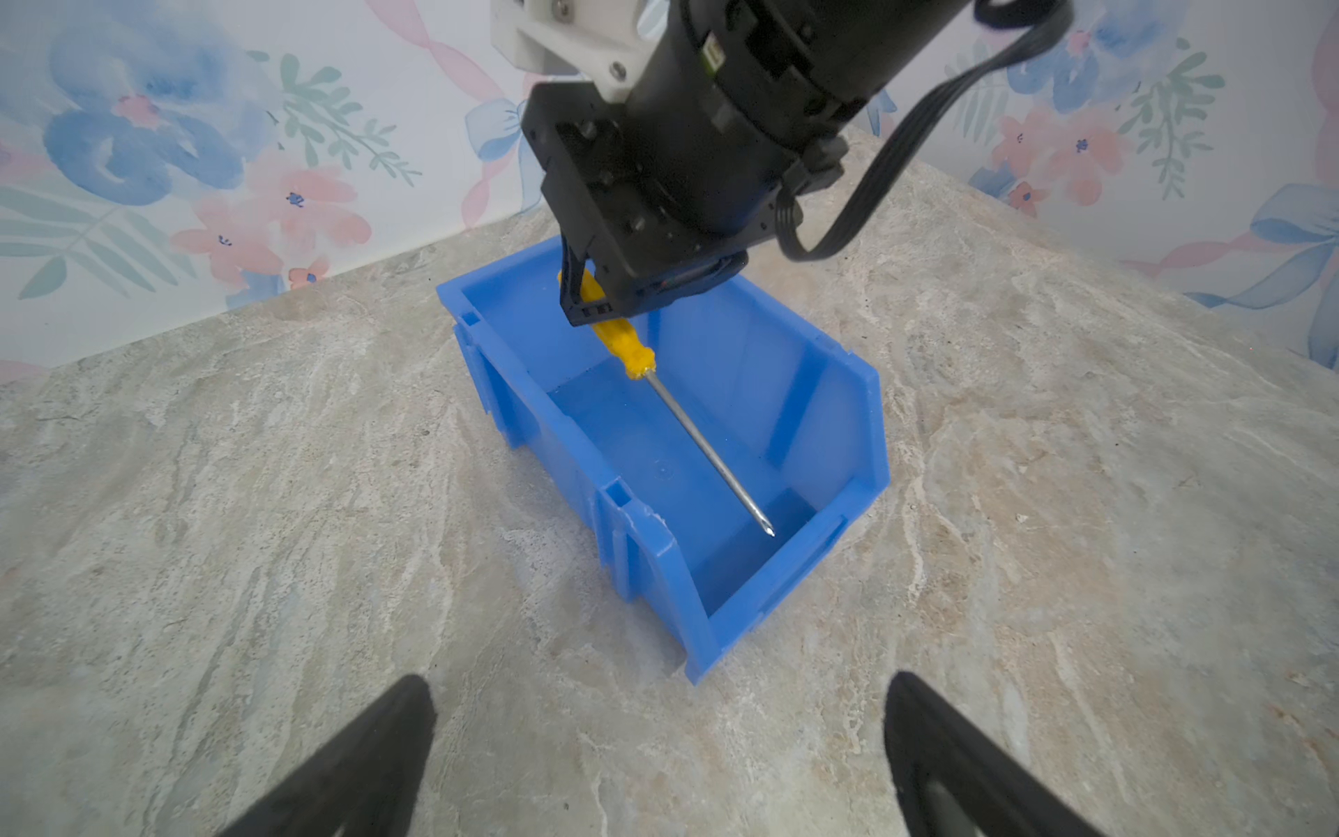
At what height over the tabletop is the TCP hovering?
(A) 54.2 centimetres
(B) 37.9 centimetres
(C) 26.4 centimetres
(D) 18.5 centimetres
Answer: D
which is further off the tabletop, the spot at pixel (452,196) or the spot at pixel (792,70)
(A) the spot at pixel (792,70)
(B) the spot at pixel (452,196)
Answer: A
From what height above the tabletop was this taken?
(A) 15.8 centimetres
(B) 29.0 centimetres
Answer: B
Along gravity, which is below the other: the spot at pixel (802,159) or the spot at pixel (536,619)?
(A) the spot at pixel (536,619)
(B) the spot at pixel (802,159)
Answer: A
